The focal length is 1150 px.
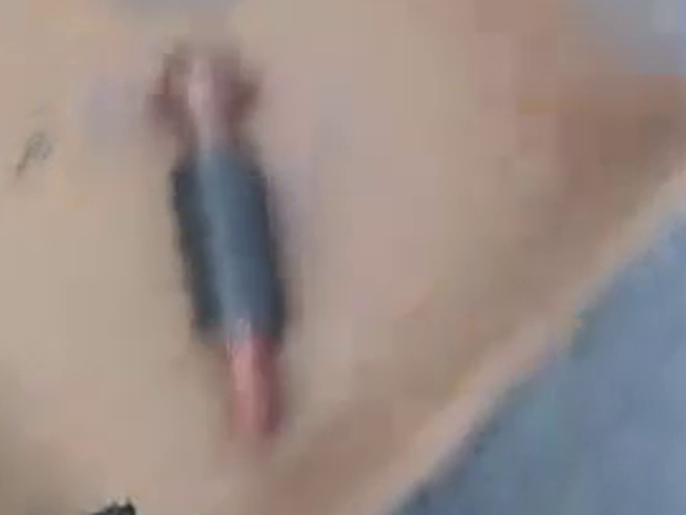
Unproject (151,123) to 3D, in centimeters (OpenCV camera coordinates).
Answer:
(-3.9, -2.7, 23.2)

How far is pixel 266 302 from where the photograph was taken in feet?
0.72

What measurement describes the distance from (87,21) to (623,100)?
11.0 centimetres

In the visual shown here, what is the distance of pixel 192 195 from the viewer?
0.736 feet

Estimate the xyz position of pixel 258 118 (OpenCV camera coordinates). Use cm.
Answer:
(-1.7, -2.9, 24.0)

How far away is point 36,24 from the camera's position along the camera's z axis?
228mm

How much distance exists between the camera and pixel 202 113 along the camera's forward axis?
22.9 cm

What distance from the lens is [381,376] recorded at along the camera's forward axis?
235 millimetres

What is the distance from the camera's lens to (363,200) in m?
0.24

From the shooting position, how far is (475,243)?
0.819 ft

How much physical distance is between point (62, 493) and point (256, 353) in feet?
0.15

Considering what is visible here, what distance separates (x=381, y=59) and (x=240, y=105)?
3.3 cm

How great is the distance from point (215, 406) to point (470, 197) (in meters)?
0.07

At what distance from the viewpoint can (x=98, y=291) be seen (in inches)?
8.71

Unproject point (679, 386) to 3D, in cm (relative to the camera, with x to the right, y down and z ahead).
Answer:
(7.5, 2.9, 26.6)

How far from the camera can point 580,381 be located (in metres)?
0.26

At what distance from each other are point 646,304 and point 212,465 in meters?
0.11

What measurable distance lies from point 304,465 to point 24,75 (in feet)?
0.31
